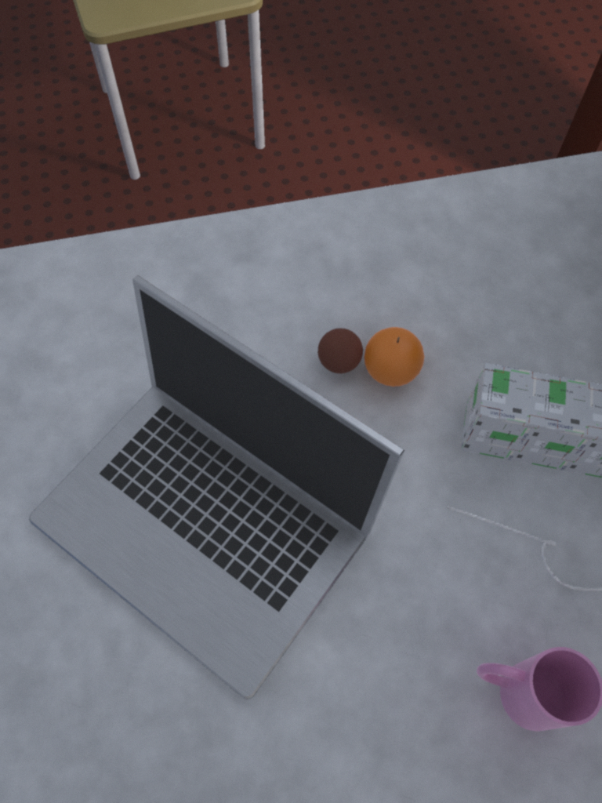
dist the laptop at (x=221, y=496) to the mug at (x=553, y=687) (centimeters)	40.7
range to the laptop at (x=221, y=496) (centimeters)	82.1
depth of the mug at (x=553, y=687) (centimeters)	73.8
